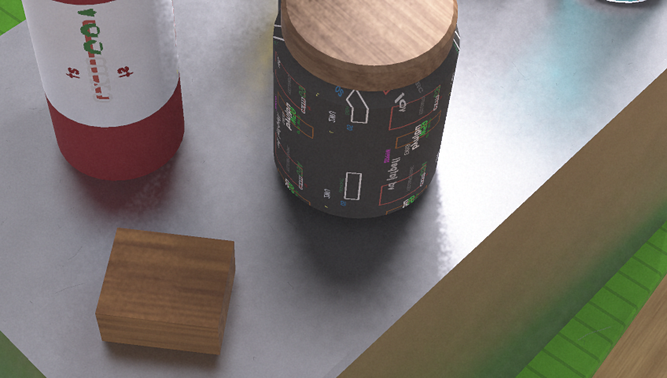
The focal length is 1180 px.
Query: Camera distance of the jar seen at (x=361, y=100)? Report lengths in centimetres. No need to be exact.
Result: 46 centimeters
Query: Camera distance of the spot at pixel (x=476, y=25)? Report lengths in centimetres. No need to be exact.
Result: 61 centimeters
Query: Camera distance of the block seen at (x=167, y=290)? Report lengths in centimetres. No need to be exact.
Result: 48 centimeters
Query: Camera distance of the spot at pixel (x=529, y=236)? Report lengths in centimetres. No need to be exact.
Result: 59 centimeters
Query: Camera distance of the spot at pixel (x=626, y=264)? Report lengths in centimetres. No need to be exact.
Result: 87 centimeters
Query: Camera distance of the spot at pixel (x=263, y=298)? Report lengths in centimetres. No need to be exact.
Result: 51 centimeters
